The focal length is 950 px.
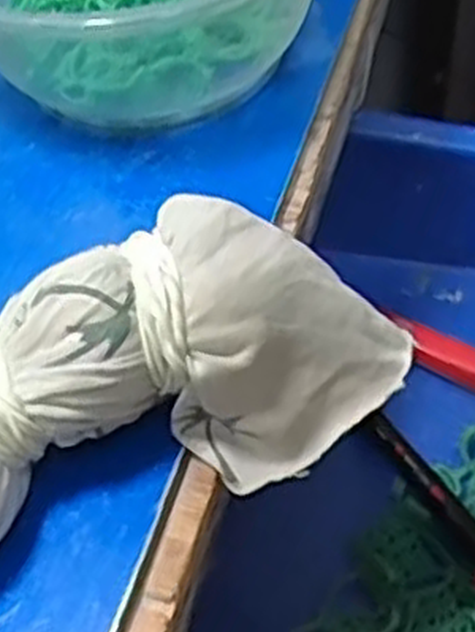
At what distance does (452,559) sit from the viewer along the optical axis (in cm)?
35.0

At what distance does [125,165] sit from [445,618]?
19.1cm

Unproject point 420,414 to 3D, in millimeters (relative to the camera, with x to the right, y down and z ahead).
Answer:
(73, 39, 392)

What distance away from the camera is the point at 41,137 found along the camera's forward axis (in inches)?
11.39

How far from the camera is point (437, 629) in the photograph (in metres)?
0.339

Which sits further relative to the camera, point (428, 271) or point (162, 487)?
point (428, 271)

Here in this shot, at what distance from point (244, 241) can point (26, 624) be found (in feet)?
0.305

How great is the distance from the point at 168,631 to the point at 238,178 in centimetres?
12.6

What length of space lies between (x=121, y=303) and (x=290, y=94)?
0.126 metres

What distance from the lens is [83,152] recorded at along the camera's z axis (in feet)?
0.936

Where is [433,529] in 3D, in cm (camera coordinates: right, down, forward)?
(7.0, 7.6, 35.4)

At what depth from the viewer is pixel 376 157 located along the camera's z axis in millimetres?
380

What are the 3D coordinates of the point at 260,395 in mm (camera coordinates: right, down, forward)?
(5, 18, 216)

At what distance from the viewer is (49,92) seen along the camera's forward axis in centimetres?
27.8

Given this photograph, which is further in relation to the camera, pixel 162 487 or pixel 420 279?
pixel 420 279

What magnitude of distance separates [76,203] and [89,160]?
0.061 feet

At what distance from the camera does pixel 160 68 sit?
0.269m

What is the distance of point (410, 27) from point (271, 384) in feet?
2.548

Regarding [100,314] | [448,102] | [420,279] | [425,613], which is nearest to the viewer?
[100,314]

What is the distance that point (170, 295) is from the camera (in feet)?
0.646

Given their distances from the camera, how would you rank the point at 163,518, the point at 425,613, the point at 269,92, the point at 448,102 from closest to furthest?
the point at 163,518 < the point at 269,92 < the point at 425,613 < the point at 448,102

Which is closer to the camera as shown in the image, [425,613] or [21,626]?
[21,626]

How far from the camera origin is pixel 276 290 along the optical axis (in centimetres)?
20.7
